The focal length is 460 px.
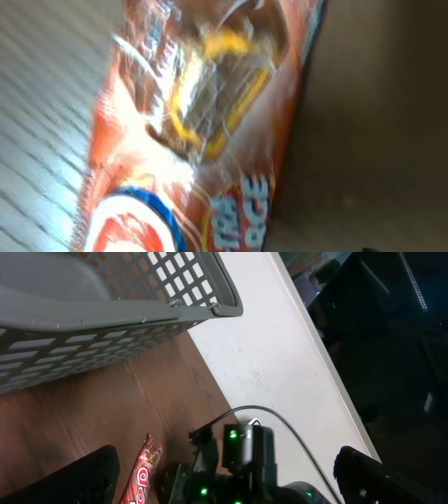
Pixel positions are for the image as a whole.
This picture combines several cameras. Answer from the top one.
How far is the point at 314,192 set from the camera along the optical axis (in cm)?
11.7

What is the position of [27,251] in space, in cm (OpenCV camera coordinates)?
(-5.1, 3.3, 12.3)

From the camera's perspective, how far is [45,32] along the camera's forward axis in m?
0.116

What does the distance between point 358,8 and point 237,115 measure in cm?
4.2

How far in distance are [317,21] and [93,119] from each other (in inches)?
2.37

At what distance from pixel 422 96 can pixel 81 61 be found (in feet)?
0.282

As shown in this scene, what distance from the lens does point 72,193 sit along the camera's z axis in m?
0.120

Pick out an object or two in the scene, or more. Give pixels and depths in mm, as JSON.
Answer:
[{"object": "red chocolate snack packet", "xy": [196, 144], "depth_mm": 97}]

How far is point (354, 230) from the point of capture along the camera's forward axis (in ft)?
0.384

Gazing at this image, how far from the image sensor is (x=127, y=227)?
0.327 feet

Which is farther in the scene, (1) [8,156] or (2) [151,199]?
(1) [8,156]

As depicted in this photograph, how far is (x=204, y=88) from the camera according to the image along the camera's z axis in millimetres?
97

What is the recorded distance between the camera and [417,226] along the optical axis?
0.116 meters

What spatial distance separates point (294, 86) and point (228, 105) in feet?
0.062

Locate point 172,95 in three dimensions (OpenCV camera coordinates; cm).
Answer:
(-1.1, -0.7, 9.8)

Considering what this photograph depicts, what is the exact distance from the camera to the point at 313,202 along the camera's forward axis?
117 millimetres

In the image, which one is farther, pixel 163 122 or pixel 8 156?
pixel 8 156
